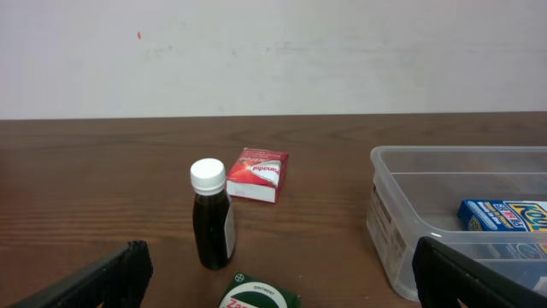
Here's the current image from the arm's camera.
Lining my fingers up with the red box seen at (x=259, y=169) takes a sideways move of 2 cm left.
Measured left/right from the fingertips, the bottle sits 6 cm left.
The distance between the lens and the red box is 37 cm.
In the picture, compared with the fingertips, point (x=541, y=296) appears lower.
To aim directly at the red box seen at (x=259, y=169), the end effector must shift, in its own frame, down.
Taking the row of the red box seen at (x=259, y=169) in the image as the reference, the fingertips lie below it.
